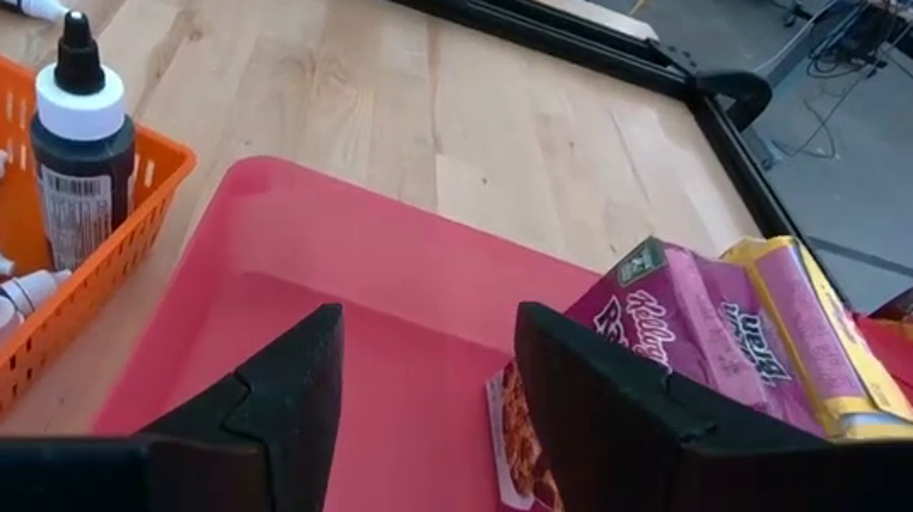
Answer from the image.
[request] left or right to line up w/ the pink-red tray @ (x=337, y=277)? Use a full sentence.
[reply] Aligning the TCP with the pink-red tray requires a shift to the left.
[request] What's the planar correction from the current tool axis to the dark-capped bottle? (Unit: mm) Use a full sentence.
[reply] Aligning the claw with the dark-capped bottle in the gripper frame takes 113 mm left and 14 mm up.
[request] Looking at the gripper, is the pink carton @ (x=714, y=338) off to its left or its right? Use a full sentence.
[reply] Horizontally, the pink carton is offset from the gripper to the right.
